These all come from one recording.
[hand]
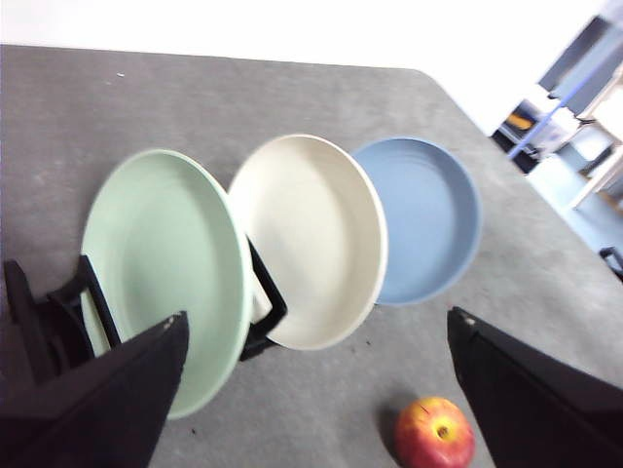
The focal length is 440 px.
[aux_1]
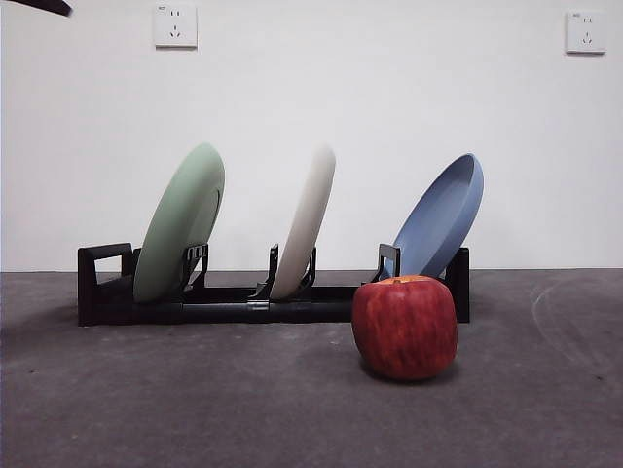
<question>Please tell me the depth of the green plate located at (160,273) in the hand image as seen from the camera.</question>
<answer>0.365m</answer>
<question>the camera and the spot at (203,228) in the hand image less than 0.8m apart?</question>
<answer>Yes</answer>
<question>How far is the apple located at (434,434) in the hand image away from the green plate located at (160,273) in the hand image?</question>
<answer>0.286m</answer>
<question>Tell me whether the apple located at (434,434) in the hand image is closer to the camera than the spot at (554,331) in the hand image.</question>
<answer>Yes</answer>
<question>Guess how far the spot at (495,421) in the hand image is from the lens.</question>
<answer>0.106m</answer>
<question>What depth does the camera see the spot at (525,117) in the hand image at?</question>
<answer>1.768m</answer>
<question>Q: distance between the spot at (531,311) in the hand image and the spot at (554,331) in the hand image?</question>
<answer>0.044m</answer>
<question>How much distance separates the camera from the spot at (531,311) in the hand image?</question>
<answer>0.684m</answer>
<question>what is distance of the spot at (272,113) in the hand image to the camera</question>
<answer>0.716m</answer>
